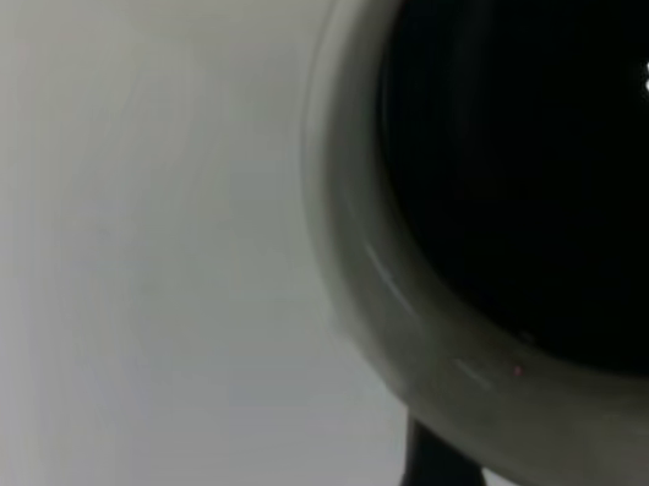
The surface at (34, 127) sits 23.1 cm from the camera.
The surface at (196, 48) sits 20.0 cm from the camera.
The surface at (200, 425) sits 25.1 cm from the camera.
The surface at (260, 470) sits 24.9 cm from the camera.
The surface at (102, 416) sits 26.8 cm from the camera.
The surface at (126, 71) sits 21.1 cm from the camera.
